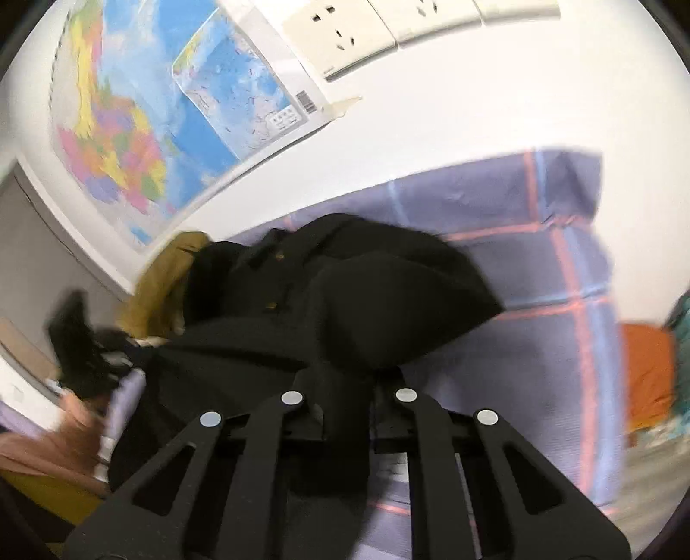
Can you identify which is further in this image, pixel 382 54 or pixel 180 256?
pixel 180 256

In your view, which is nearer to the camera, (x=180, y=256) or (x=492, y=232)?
(x=492, y=232)

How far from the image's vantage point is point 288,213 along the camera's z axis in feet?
1.250

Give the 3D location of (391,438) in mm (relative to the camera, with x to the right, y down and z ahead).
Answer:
(13, 45, 66)

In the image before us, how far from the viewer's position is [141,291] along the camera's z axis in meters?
0.415

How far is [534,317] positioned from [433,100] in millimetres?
208

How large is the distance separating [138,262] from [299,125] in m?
0.970

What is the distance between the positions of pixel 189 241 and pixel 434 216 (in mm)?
466

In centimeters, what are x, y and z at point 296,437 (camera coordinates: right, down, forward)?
(-1.4, 4.5, 6.6)

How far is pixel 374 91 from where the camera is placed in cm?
21.1

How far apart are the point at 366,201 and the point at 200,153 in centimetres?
26.6

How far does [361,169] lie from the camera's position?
0.294 meters

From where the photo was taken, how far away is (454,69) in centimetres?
16.6

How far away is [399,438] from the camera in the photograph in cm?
6.6

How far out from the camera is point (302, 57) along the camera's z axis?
0.192 meters

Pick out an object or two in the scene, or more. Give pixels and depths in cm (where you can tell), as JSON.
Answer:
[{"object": "wall map", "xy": [129, 129]}, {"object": "purple plaid bed sheet", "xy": [538, 267], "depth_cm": 16.2}]

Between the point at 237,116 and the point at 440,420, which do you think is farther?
the point at 237,116

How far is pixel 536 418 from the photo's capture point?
0.358 feet
